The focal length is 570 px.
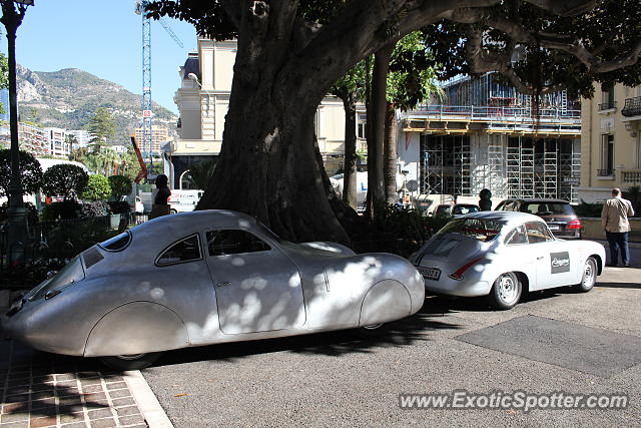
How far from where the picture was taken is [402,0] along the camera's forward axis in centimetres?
891

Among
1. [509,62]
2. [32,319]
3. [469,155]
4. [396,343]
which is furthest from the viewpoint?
[469,155]

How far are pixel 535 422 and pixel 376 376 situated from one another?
61.5 inches

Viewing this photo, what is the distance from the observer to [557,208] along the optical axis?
15344 millimetres

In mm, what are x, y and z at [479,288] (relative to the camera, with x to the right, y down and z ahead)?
(2266, 1058, 8164)

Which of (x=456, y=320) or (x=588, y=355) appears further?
(x=456, y=320)

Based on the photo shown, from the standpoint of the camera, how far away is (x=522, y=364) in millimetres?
5840

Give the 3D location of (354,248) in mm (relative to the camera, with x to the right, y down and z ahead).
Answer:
(592, 600, 10086)

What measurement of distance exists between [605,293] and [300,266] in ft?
20.3

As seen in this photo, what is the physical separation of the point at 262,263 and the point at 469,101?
1723 inches

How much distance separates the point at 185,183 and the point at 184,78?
19474mm

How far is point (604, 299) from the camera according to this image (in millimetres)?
9242

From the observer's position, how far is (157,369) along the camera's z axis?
5.85 meters

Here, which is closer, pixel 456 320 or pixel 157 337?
pixel 157 337

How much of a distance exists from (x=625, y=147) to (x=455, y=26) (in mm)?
23701

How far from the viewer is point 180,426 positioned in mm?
4418

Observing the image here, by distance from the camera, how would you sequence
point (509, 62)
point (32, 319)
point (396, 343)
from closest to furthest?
point (32, 319)
point (396, 343)
point (509, 62)

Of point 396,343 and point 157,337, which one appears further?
point 396,343

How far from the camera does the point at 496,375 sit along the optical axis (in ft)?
18.0

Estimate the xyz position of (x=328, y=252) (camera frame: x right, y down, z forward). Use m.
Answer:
(0.09, 0.47, 7.11)

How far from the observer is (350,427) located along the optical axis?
436cm

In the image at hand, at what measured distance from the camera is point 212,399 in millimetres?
4969

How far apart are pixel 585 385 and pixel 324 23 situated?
11276mm
